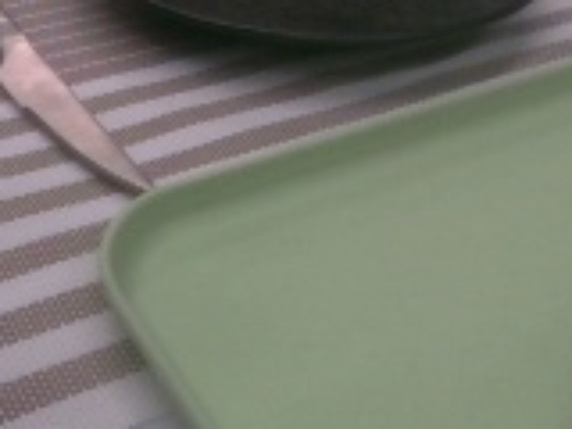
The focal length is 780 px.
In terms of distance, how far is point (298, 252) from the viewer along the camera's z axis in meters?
0.218

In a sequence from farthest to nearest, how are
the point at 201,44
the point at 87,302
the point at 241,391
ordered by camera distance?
the point at 201,44 > the point at 87,302 > the point at 241,391

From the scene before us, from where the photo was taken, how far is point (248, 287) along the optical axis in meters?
0.204

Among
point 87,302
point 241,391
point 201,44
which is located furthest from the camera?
point 201,44

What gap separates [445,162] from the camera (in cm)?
26.1

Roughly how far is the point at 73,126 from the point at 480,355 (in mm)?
147

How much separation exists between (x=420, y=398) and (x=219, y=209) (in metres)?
0.080

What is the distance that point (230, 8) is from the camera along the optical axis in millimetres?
320

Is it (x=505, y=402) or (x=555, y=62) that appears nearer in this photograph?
(x=505, y=402)

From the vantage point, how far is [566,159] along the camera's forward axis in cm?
27.3

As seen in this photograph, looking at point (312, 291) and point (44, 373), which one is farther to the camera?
point (312, 291)

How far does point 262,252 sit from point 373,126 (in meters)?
0.064

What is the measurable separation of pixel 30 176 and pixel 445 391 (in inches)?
5.44

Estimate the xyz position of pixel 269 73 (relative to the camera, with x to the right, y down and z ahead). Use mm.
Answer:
(-7, -53, 304)

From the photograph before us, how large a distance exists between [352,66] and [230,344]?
0.160m

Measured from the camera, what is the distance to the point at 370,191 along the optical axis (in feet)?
0.803

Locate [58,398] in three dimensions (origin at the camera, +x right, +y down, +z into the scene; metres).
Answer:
(-0.053, 0.043, 0.172)

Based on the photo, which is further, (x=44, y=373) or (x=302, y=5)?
(x=302, y=5)

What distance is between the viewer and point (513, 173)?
261 mm

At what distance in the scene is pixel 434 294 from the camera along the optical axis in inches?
8.37

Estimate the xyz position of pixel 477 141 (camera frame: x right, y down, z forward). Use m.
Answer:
(0.062, -0.024, 0.274)

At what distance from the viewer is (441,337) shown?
20.0cm

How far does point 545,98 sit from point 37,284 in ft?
0.637
